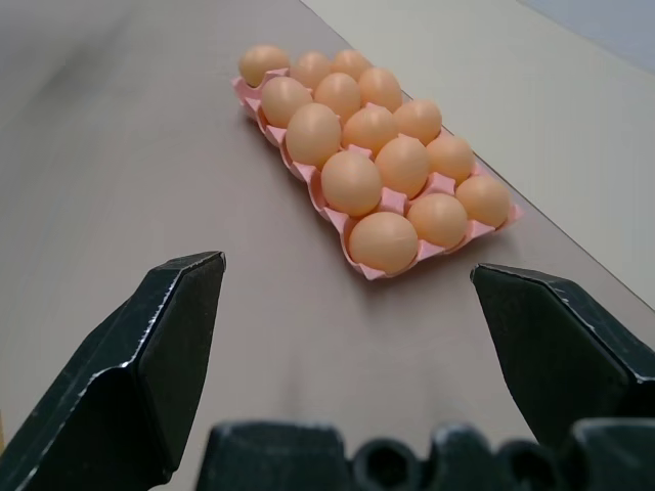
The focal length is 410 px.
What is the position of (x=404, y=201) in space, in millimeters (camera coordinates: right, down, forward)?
(56, -29, 273)

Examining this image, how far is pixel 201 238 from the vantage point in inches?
10.69

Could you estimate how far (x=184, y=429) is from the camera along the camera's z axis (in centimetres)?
7.2

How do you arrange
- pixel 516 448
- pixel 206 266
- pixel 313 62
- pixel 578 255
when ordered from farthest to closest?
1. pixel 313 62
2. pixel 578 255
3. pixel 206 266
4. pixel 516 448

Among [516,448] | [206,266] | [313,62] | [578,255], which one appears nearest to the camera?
[516,448]

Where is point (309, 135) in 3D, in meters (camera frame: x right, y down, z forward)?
(-0.008, -0.076, 0.282)

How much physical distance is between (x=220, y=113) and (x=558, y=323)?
0.355m

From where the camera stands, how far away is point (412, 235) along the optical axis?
241mm

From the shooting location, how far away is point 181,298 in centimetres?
7.1

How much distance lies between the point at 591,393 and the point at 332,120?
0.259 meters

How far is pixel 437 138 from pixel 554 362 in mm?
265

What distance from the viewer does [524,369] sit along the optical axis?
7.9cm

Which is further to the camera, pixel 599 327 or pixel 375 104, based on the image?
pixel 375 104

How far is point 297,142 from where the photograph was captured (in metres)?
0.284

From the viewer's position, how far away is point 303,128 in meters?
0.285

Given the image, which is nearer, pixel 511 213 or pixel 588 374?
pixel 588 374

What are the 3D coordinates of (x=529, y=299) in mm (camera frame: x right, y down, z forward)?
(40, 11, 78)

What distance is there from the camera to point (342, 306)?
25.2 centimetres

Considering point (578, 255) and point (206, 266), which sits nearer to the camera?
point (206, 266)

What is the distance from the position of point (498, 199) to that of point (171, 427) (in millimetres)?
261

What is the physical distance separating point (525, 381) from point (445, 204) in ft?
0.636

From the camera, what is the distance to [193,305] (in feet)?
0.256

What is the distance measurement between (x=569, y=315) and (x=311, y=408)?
0.539 feet
